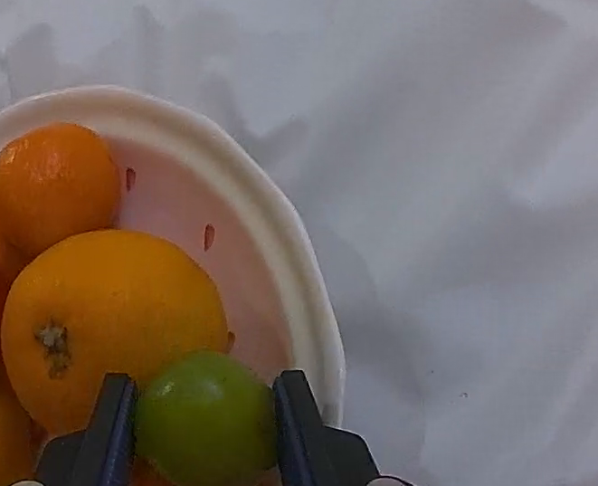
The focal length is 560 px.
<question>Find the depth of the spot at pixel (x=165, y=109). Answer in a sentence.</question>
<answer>The distance from the camera to the spot at pixel (x=165, y=109) is 15.8 centimetres.</answer>
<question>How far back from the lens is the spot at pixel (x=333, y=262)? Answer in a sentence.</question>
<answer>The z-distance from the camera to the spot at pixel (x=333, y=262) is 15.3 centimetres.</answer>
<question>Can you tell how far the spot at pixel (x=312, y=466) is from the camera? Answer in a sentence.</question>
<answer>The spot at pixel (x=312, y=466) lies at roughly 8.8 centimetres from the camera.</answer>
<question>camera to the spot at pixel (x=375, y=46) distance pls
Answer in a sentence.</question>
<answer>The camera is separated from the spot at pixel (x=375, y=46) by 15.9 centimetres.</answer>
